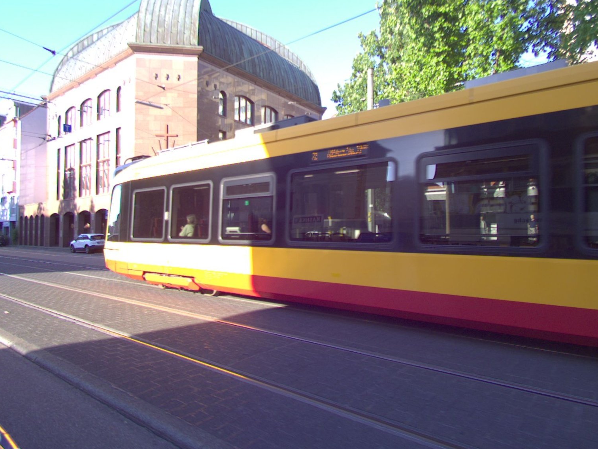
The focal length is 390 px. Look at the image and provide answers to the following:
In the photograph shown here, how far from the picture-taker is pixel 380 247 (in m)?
5.73

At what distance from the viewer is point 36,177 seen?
5128 centimetres

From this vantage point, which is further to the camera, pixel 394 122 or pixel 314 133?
pixel 314 133

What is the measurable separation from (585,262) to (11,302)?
31.3ft

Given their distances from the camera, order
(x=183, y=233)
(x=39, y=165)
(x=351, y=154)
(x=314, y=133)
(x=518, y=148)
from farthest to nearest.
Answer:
(x=39, y=165) → (x=183, y=233) → (x=314, y=133) → (x=351, y=154) → (x=518, y=148)

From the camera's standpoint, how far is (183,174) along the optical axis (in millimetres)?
8776

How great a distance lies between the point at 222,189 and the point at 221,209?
61 centimetres

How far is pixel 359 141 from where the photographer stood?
601 centimetres

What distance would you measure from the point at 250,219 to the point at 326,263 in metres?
1.94

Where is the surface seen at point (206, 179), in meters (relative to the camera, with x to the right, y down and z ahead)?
(-1.93, -0.92, 8.22)

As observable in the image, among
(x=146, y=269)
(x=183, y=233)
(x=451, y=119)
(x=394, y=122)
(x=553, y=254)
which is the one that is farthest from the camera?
(x=146, y=269)

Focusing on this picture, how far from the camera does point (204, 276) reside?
8.23m

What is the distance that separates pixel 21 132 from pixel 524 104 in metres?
60.3

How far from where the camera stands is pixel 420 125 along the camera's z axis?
536 centimetres

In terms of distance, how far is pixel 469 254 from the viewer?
4902mm

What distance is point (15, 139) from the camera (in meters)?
50.4

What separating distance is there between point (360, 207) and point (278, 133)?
2.17 m

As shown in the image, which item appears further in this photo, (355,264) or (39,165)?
(39,165)

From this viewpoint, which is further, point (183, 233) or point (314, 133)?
point (183, 233)

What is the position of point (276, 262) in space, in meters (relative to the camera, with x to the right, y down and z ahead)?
(-0.40, 0.64, 6.90)

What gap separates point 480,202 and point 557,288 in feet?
3.99

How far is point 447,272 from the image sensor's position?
200 inches

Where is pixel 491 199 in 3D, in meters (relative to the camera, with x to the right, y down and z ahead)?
(2.34, -0.29, 4.81)
